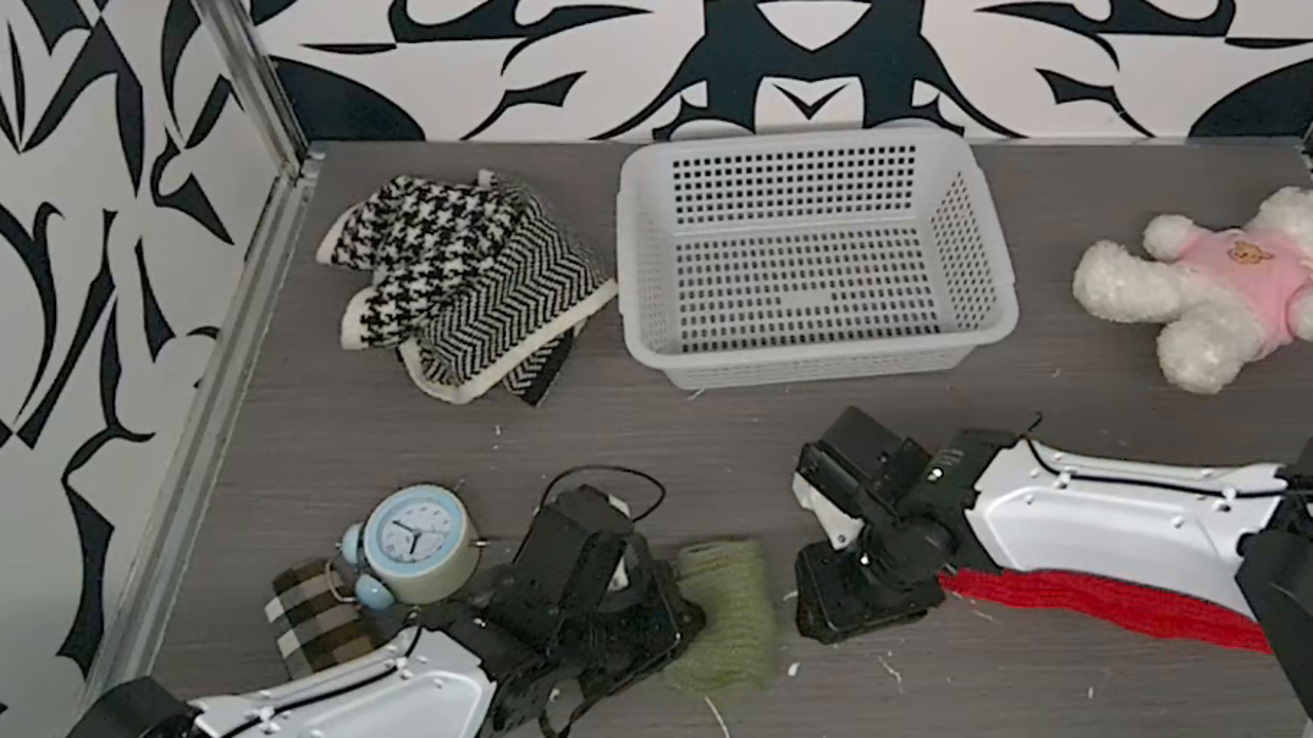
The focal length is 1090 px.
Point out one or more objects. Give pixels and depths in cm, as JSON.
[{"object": "white teddy bear pink shirt", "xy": [1221, 297], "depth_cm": 100.6}, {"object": "black white houndstooth scarf", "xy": [473, 281], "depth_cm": 96.7}, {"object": "white plastic basket", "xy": [750, 255], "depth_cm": 112.0}]
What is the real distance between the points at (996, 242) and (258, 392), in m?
0.71
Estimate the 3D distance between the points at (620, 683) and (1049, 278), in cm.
52.1
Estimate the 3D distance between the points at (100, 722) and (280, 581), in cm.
43.4
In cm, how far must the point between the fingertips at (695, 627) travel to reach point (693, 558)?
6.4
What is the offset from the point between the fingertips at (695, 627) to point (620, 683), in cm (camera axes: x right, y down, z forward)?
-4.9, 1.2, -8.7
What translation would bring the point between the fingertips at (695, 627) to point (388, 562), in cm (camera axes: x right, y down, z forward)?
-24.3, -5.7, -1.5
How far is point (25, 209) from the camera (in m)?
0.83
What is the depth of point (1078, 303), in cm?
102.4
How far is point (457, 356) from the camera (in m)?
0.97
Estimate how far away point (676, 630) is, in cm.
77.8
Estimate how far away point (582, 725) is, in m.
0.84
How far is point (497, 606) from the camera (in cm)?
70.5
